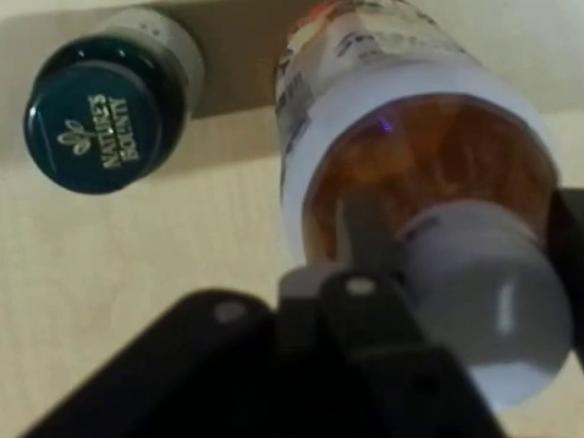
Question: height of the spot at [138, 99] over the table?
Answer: 4.3 inches.

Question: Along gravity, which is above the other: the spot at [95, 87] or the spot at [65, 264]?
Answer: The spot at [95, 87].

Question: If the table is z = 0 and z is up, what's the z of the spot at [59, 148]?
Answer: 4.3 inches.

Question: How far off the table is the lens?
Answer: 14.4 inches.

